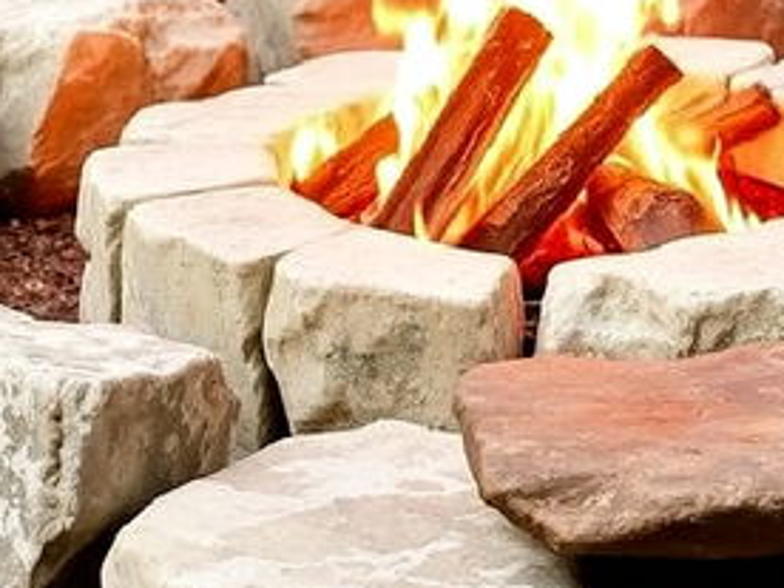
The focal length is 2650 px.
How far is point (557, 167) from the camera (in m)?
3.170
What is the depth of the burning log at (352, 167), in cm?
333.0
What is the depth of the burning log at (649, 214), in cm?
326.2
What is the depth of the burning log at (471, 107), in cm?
317.2
